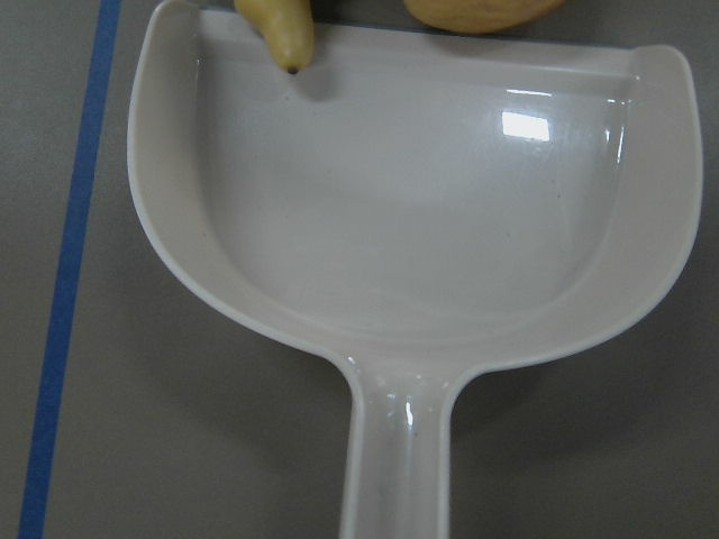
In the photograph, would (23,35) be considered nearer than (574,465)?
No

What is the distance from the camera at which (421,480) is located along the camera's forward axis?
17.0 cm

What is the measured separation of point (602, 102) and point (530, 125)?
0.037 meters

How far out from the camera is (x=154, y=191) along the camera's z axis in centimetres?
20.8

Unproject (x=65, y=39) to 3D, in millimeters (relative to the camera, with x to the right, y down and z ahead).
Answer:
(-142, -113, 252)

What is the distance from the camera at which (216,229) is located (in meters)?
0.231

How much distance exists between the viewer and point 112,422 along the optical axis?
220 millimetres

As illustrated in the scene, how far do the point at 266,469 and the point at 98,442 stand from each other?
72 mm

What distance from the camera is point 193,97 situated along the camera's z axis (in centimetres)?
24.3

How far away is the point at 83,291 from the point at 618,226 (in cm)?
23.7

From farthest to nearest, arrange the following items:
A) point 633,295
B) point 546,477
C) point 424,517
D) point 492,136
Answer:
point 492,136, point 546,477, point 633,295, point 424,517

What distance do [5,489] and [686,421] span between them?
0.288 metres

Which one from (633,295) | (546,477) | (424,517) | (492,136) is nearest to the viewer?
(424,517)

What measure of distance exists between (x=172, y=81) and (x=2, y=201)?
0.312ft

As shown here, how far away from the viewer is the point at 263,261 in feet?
0.754

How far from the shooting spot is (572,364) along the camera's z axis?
22.7 cm

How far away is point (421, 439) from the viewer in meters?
0.173

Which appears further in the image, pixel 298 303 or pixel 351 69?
pixel 351 69

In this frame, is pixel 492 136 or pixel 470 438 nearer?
pixel 470 438

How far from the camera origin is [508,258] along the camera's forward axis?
0.231m

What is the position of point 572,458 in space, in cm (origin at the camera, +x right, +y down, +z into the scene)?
(8.9, 7.8, 21.9)

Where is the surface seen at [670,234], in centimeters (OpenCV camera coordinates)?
(12.0, -1.5, 20.3)

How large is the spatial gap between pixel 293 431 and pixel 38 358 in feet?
0.375
